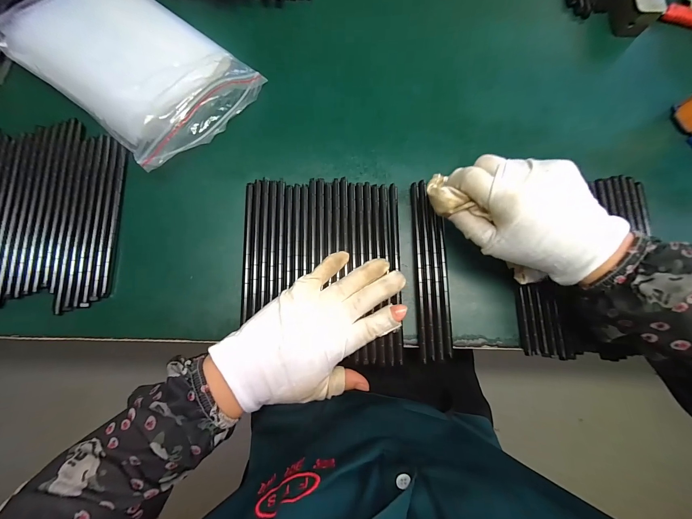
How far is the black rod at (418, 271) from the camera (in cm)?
28.1
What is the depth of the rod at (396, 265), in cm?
28.0
